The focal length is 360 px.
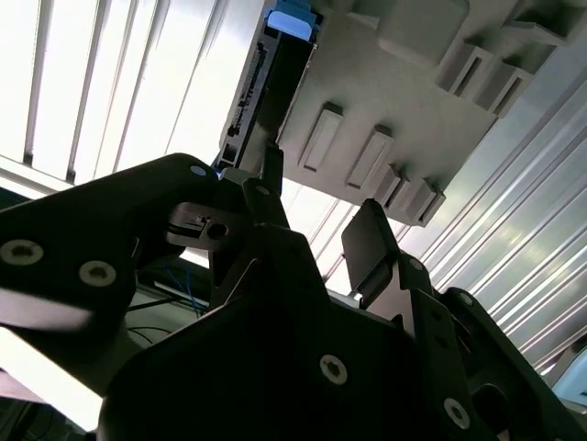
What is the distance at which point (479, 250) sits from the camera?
14.86 inches

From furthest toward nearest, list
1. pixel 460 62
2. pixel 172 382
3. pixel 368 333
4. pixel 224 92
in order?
pixel 224 92 → pixel 460 62 → pixel 368 333 → pixel 172 382

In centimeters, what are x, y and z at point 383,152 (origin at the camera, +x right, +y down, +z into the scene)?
(7.8, -5.6, 30.9)

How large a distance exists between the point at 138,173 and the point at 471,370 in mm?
107

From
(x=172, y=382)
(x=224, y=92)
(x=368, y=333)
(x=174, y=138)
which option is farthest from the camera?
(x=174, y=138)

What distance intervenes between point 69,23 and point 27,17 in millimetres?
32

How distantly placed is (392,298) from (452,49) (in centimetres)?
24.2

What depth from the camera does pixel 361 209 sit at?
0.154m

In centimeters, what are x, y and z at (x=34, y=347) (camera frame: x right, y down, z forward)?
(-4.4, 2.2, 6.1)

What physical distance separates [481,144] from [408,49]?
0.206 meters

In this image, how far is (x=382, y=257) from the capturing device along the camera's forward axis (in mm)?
123

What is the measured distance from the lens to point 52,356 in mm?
62

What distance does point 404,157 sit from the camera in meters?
0.320

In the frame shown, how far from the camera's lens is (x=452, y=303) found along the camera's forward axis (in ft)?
0.386

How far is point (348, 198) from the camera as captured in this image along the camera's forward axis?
1.125 feet

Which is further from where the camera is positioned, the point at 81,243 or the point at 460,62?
the point at 460,62

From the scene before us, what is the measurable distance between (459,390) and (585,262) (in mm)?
412

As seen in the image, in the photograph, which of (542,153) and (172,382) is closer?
(172,382)

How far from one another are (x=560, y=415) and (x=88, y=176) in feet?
1.252

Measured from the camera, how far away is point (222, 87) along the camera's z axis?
30.1 cm

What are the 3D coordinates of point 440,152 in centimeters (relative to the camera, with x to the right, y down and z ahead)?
(13.0, -5.8, 31.8)

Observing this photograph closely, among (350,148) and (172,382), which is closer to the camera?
(172,382)

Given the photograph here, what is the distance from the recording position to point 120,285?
66 millimetres
